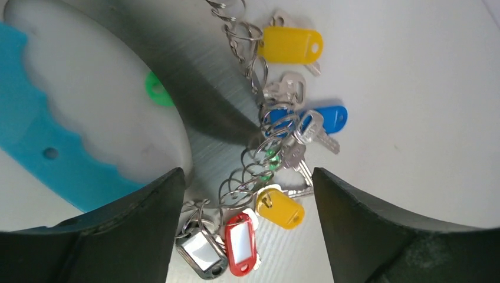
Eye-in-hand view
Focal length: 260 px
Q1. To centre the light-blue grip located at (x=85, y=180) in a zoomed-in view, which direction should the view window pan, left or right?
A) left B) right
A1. A) left

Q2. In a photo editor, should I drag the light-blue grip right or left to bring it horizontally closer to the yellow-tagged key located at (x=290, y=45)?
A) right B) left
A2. A) right

